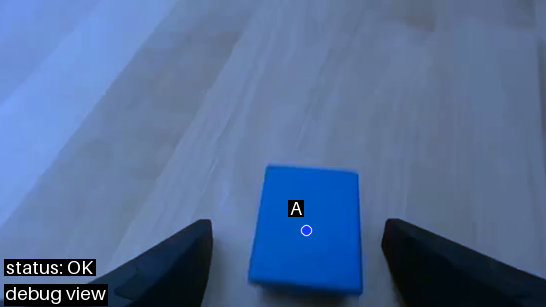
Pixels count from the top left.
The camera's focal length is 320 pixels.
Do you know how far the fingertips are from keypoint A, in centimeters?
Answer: 3.0 centimetres
